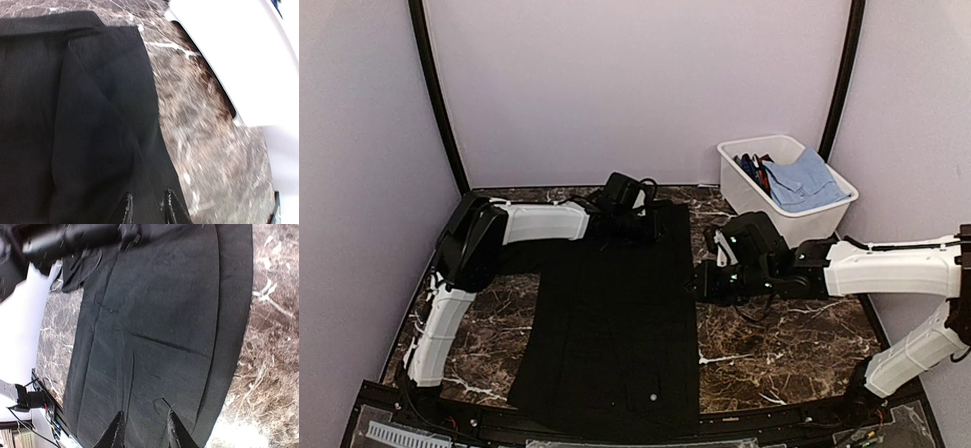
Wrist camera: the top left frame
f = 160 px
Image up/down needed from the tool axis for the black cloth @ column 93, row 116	Up
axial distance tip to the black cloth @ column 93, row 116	60 millimeters
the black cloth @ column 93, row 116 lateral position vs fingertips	Left 48 millimeters
